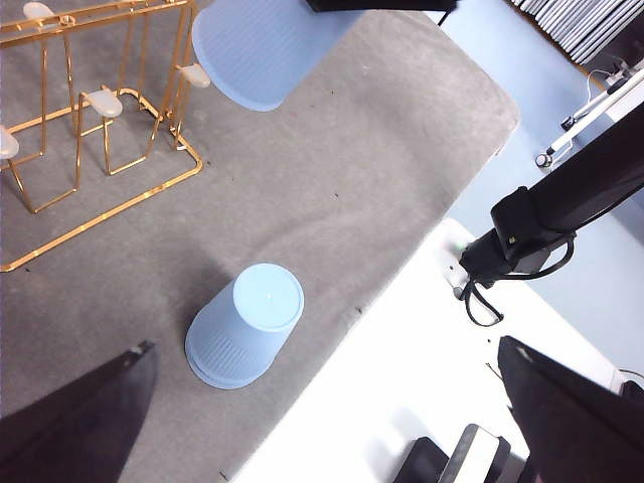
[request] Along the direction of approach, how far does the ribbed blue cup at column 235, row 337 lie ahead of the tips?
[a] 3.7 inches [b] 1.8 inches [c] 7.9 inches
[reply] c
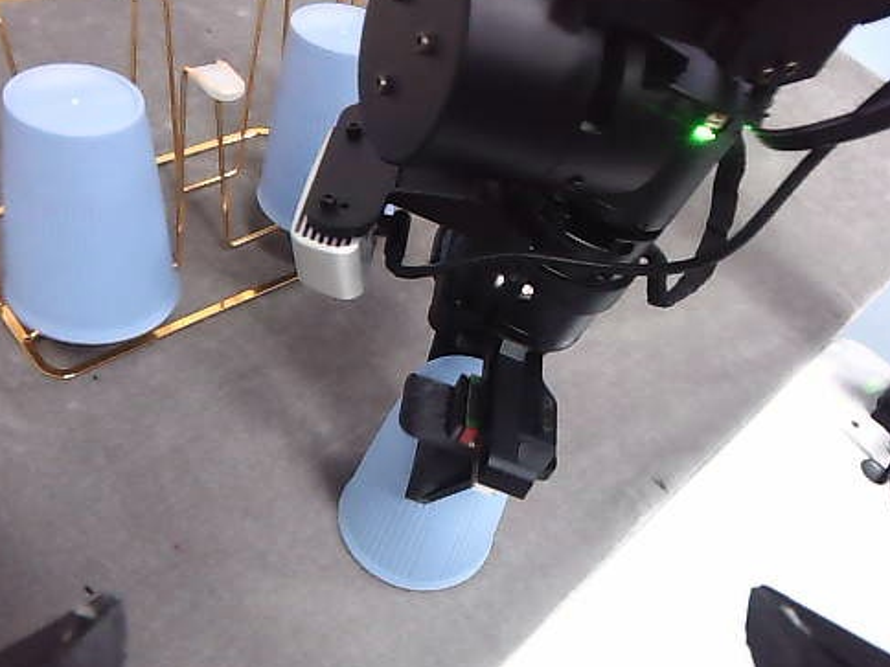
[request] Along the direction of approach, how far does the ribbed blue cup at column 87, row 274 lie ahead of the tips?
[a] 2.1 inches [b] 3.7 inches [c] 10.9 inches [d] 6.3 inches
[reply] c
